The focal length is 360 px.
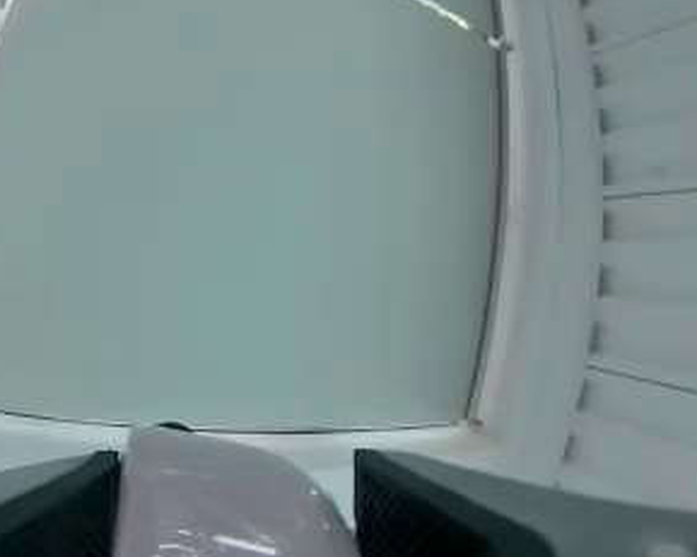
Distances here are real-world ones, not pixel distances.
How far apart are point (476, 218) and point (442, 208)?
0.212 metres

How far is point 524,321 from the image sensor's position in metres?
1.531

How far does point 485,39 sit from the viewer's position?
167.2 centimetres

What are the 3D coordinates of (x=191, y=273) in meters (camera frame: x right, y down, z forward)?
(-0.430, -0.013, 0.941)

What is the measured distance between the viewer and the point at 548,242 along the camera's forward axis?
1536 mm

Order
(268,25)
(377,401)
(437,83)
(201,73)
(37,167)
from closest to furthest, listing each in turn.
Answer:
(37,167), (201,73), (268,25), (377,401), (437,83)

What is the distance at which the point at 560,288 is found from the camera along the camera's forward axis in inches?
60.60

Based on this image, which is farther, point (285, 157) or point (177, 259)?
point (285, 157)

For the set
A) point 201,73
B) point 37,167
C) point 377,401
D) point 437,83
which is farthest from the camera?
point 437,83

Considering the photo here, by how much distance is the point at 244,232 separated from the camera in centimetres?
102.6

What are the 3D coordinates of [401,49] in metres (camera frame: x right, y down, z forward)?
(0.251, -0.917, 1.366)

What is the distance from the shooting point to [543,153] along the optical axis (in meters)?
1.559

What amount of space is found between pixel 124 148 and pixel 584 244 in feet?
5.992

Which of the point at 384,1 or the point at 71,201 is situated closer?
the point at 71,201

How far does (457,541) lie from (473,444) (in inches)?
61.71

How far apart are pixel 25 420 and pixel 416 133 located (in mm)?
1615

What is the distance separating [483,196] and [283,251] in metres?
0.986

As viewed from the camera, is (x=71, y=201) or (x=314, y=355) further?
(x=314, y=355)

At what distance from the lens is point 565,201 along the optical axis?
1563mm

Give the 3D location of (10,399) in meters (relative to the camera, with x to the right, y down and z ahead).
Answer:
(-0.861, 0.332, 0.665)

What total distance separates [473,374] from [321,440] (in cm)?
79.4

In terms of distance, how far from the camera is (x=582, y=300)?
1568 millimetres

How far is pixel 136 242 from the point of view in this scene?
33.69 inches
